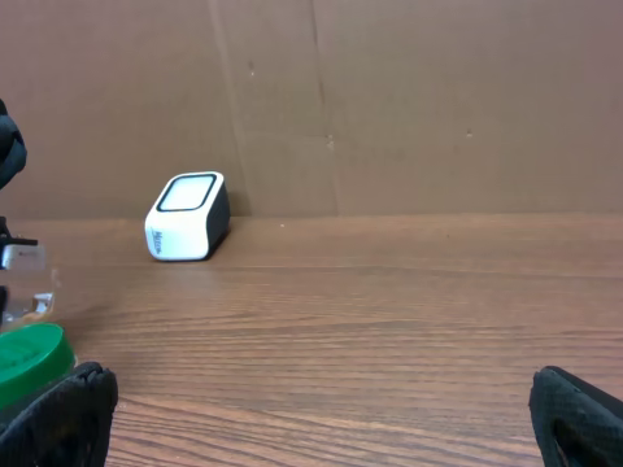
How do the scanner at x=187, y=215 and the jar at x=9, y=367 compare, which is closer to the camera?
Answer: Closer: the jar
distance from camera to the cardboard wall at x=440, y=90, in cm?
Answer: It's 53.7 centimeters away.
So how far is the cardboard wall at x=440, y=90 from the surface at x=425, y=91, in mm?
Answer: roughly 20 millimeters
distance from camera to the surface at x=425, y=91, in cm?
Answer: It's about 54.4 centimeters away.
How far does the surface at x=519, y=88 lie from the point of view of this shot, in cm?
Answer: About 51.0 centimeters.
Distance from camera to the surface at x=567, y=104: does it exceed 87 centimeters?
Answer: No
